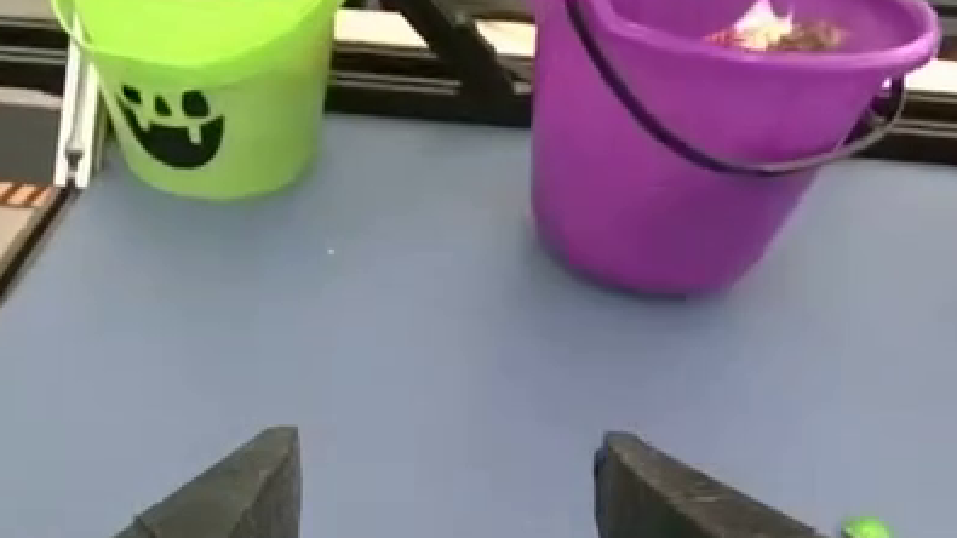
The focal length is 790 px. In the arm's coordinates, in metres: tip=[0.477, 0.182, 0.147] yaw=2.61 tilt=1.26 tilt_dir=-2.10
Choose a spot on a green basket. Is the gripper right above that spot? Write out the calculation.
Green basket: pixel (197, 39)
Spot straight below the gripper: below the picture
Error right in the picture ≈ -0.093 m
Error up in the picture ≈ 0.272 m
Picture right, in the arm's axes = (cos(yaw), sin(yaw)) = (cos(2.61), sin(2.61)) = (-0.862, 0.507)
Picture up, in the arm's axes = (-sin(yaw), cos(yaw)) = (-0.507, -0.862)
Move = error right * picture right + error up * picture up = -0.093 * (-0.862, 0.507) + 0.272 * (-0.507, -0.862) = (-0.058, -0.282) m
Goal = tip + move = (0.477, 0.182) + (-0.058, -0.282) = (0.419, -0.100) m
Length of the move = sqrt((-0.058)^2 + (-0.282)^2) = 0.288 m
Lined up (within 0.02 m)? 0.288 >= 0.02, so no
